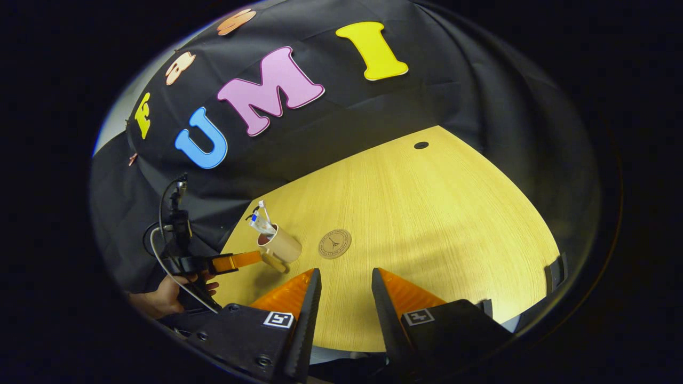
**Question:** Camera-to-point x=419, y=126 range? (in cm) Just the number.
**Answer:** 58.7

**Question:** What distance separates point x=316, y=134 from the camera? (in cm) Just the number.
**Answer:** 63.2

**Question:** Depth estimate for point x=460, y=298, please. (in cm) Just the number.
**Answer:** 15.9

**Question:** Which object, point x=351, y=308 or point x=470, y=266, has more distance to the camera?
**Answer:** point x=351, y=308

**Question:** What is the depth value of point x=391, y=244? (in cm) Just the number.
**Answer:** 30.6

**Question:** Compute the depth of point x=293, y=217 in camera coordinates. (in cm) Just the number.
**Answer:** 57.1

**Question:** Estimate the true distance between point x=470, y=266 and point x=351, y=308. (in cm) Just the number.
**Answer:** 21.3

